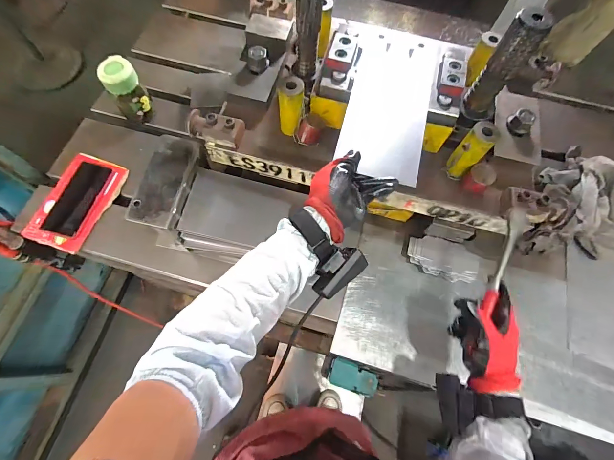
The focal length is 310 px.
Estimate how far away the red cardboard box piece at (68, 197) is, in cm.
62.5
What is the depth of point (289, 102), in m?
0.495
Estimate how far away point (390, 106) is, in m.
0.480
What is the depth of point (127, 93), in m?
0.627
